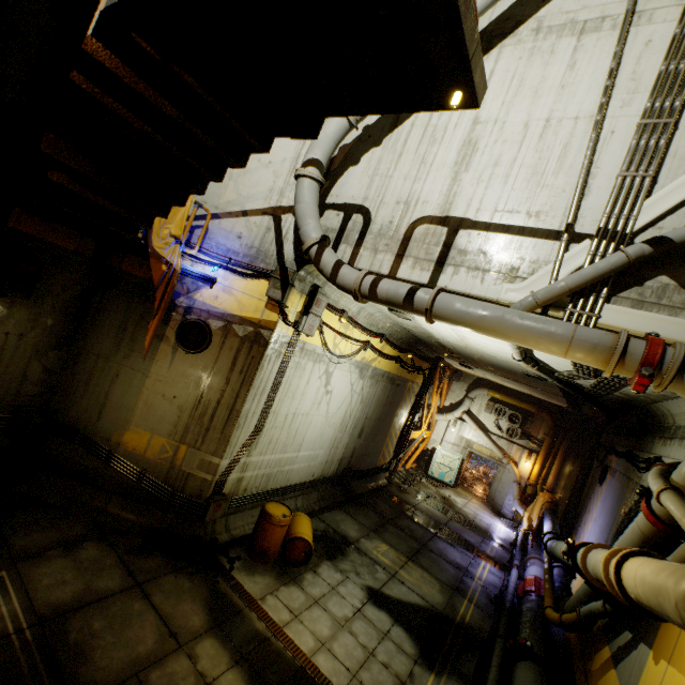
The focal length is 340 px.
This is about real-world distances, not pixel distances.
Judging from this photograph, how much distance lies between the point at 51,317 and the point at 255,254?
15.1 ft

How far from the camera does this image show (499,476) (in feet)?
68.8

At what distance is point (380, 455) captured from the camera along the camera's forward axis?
16.5 metres

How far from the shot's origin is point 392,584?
948 centimetres

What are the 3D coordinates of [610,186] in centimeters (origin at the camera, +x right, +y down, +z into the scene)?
(410, -238, 523)

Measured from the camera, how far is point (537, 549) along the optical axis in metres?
14.3

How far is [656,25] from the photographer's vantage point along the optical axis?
5.39 m

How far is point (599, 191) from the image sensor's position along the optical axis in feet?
17.4

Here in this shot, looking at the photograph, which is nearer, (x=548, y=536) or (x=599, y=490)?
(x=548, y=536)

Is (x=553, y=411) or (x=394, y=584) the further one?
(x=553, y=411)

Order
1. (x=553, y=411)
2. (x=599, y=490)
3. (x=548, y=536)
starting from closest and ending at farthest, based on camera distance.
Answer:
1. (x=548, y=536)
2. (x=599, y=490)
3. (x=553, y=411)

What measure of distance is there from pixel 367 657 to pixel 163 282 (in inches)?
342

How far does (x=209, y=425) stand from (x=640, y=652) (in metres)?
8.99

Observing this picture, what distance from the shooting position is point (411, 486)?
18500 mm

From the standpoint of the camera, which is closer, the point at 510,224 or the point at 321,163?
the point at 510,224

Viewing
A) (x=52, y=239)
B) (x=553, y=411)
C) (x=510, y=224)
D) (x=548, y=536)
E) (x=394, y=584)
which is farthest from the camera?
(x=553, y=411)

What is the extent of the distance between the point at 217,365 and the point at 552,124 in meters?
8.14

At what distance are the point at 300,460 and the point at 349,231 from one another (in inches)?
284

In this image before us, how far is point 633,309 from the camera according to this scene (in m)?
4.70

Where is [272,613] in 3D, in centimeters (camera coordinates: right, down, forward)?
(-143, 555, 700)

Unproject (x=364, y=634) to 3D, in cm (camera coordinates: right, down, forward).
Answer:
(48, 632, 742)

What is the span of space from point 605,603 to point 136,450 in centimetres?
1001

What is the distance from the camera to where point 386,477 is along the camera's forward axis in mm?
17797
